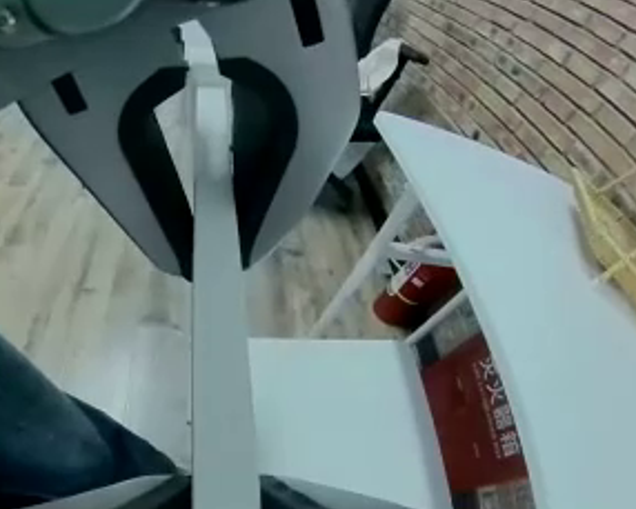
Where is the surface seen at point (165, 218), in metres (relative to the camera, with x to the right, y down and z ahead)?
(-0.055, -0.015, 0.118)

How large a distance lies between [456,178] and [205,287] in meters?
0.431

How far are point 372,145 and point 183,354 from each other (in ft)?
3.905

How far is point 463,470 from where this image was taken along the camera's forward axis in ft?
2.249

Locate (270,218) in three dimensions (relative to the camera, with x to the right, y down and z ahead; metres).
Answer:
(-0.018, -0.014, 0.133)

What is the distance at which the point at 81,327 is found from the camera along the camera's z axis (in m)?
0.792

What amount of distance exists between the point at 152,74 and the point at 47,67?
0.028 meters

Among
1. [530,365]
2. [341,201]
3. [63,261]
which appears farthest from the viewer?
[341,201]

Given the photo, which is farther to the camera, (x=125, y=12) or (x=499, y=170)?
(x=499, y=170)

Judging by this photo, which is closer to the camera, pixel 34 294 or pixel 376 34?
pixel 34 294

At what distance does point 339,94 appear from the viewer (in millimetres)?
107

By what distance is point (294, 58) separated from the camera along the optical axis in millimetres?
94

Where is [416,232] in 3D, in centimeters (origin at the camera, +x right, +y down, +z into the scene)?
(37.7, -8.8, 133.7)

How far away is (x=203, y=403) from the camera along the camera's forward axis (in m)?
0.086

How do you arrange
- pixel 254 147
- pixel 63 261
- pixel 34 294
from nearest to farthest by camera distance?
pixel 254 147, pixel 34 294, pixel 63 261

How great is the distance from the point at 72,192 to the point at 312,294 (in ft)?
3.346

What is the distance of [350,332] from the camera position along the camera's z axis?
1115mm

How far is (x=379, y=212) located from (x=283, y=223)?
149.6 cm

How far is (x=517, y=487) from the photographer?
717 millimetres

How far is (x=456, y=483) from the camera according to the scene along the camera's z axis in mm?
687

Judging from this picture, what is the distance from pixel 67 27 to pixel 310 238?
132.2cm

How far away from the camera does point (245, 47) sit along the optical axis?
0.287ft
